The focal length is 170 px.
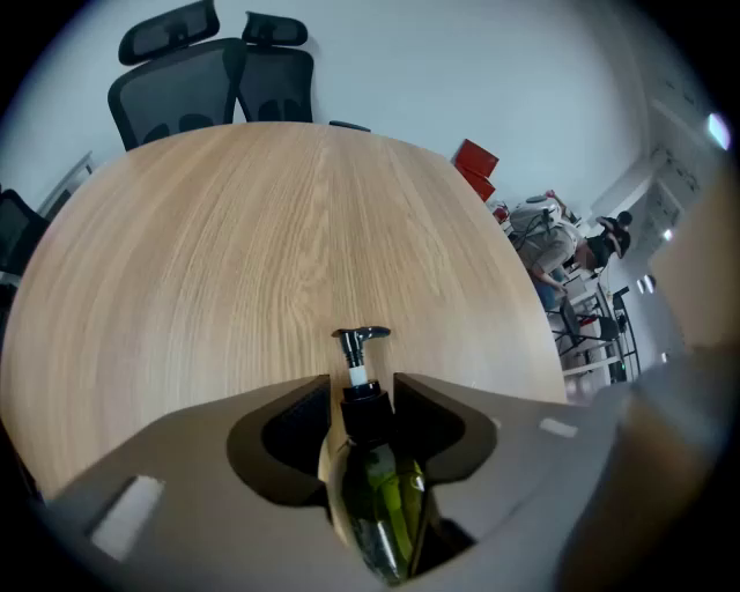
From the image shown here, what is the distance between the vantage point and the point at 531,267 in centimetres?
114.6
